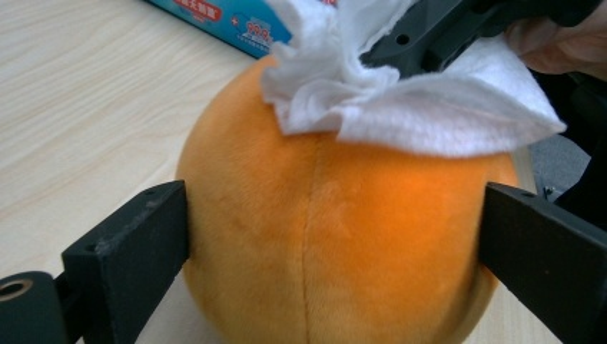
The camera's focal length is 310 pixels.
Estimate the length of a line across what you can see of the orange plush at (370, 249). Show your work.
True size ≈ 9.7 cm
Edges: (177, 172), (488, 297)
Size in pixels = √((488 − 177)² + (297 − 172)²) = 335 px
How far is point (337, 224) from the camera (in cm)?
7.6
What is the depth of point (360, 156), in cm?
7.7
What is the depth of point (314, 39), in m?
0.068
